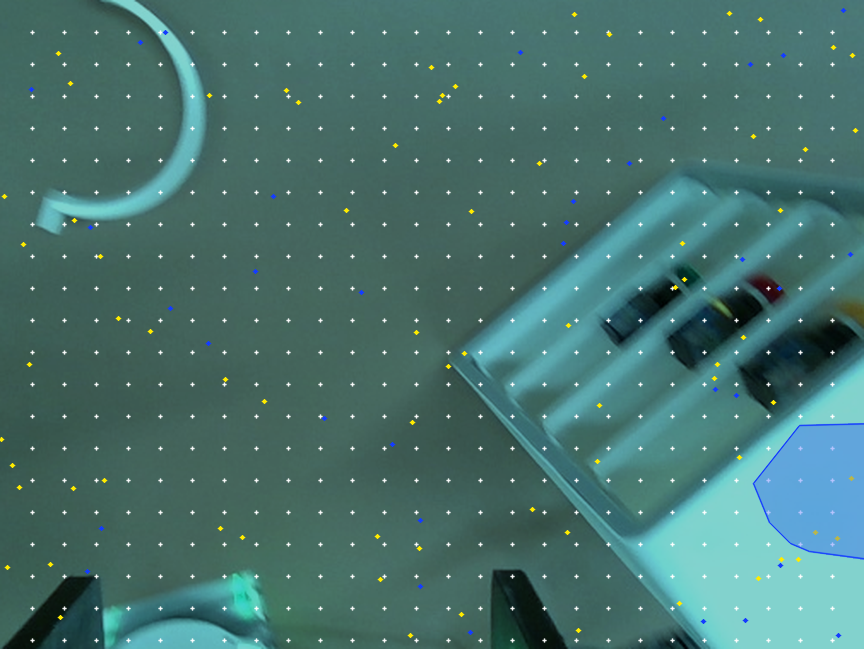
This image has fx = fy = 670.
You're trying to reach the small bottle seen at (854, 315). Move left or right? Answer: Right.
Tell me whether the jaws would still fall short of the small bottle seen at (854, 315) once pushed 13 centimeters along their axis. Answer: Yes.
